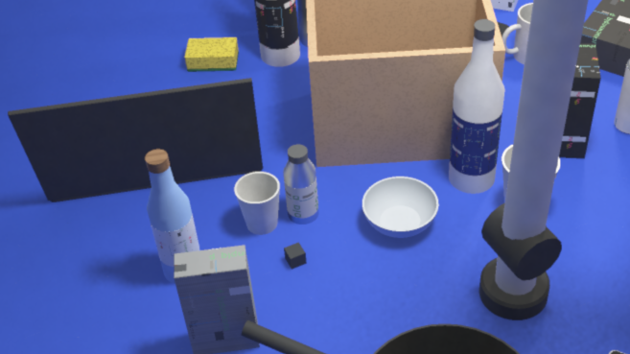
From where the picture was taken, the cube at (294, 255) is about 1.36 m away.
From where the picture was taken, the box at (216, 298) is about 1.19 m away.
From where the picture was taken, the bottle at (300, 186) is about 1.38 m away.
